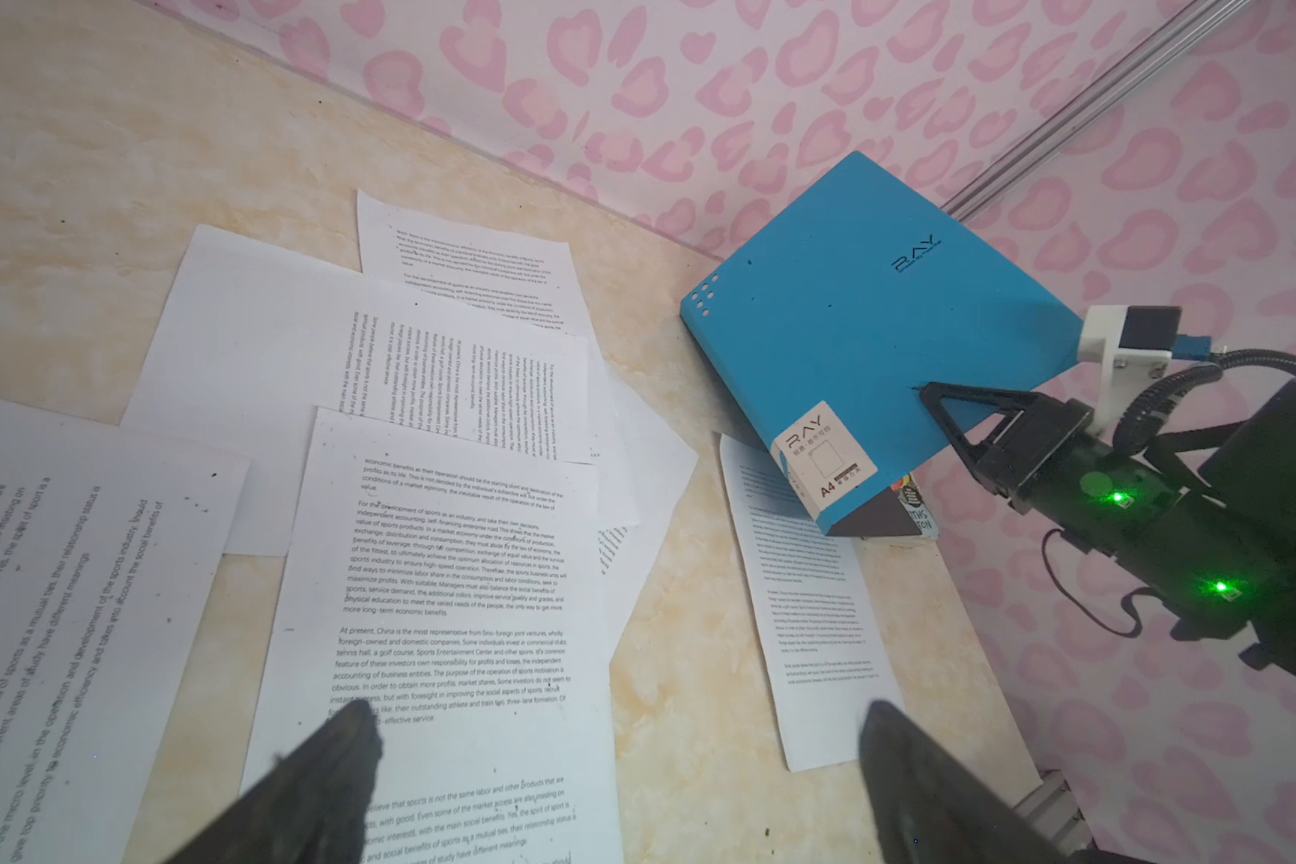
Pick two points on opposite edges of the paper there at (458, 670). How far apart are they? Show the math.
Actual size ≈ 20.8 cm
Edges: (272, 634), (610, 701)
Apparent size = √((610 − 272)² + (701 − 634)²) = 345 px
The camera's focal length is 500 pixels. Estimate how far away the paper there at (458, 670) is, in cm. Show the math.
Distance = focal length × actual size ÷ apparent size = 500 × 20.8 ÷ 345 = 30.1 cm
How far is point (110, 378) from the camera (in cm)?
27.2
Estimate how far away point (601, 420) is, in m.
0.462
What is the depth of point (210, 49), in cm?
40.7
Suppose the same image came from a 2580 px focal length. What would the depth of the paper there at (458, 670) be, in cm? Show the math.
Distance = focal length × actual size ÷ apparent size = 2580 × 20.8 ÷ 345 = 155.5 cm
